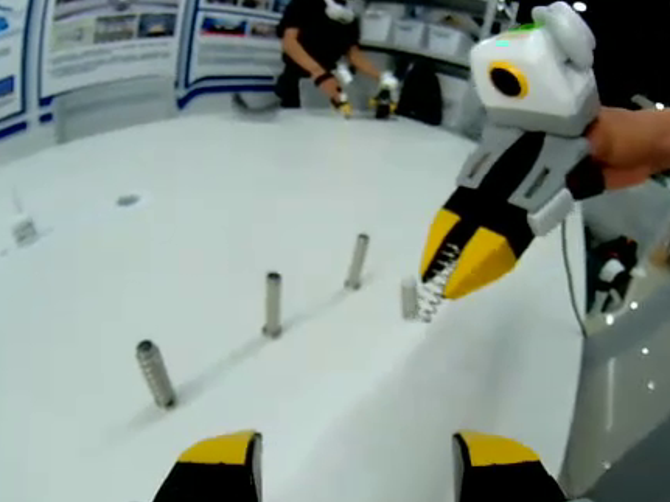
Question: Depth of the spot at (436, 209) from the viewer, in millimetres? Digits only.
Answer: 574

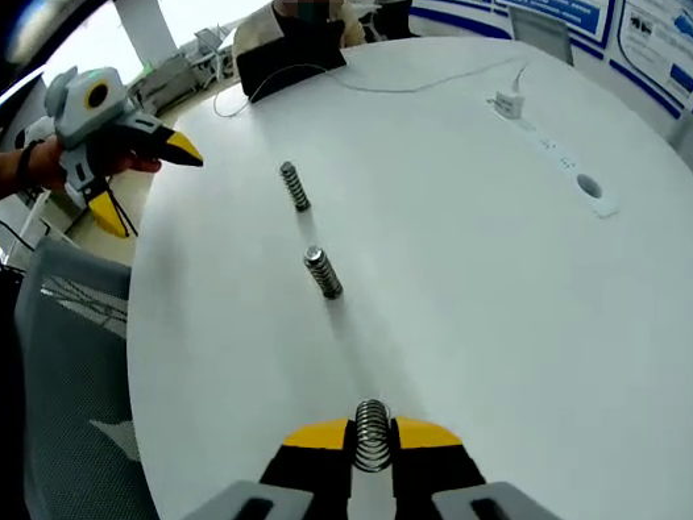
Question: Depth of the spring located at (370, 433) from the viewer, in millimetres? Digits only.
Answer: 97

